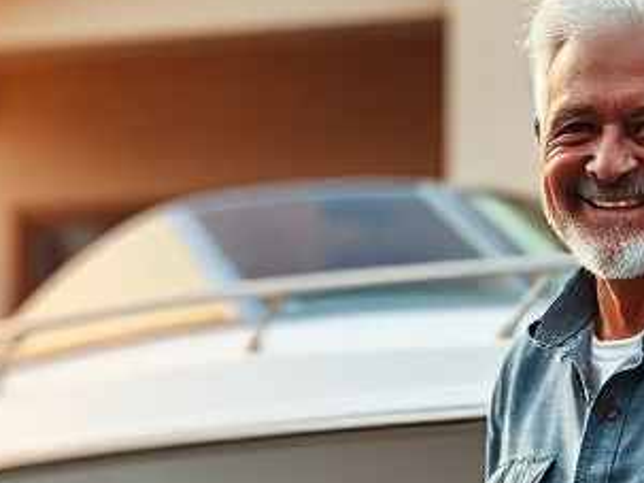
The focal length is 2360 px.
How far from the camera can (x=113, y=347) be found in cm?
564

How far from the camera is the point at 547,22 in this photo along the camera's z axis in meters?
2.54

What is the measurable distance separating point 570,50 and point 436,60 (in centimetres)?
856

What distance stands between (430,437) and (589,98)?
2.12m

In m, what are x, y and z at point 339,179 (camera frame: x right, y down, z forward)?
(0.08, -0.29, 11.03)

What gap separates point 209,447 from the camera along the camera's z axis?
4858mm

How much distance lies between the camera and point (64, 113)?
11.5m

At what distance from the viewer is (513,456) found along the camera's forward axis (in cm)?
261

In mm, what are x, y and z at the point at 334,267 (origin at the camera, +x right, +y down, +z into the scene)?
(31, 62, 5766)

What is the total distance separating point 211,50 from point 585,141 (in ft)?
25.4

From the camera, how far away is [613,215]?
249 cm

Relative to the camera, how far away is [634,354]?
7.92 ft

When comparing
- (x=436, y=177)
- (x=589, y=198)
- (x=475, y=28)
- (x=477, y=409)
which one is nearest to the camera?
(x=589, y=198)

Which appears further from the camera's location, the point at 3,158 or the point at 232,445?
the point at 3,158

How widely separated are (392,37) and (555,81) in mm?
7562

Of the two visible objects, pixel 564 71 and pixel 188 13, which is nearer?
pixel 564 71

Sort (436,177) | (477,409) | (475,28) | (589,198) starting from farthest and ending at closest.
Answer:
(436,177)
(475,28)
(477,409)
(589,198)

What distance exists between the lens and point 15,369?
5.87 m

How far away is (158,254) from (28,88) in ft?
18.5

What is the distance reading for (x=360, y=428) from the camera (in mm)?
4603

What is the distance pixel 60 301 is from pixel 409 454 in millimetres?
1814

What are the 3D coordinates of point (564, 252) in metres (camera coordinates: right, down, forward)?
(0.56, 0.02, 5.47)

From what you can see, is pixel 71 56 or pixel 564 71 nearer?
pixel 564 71
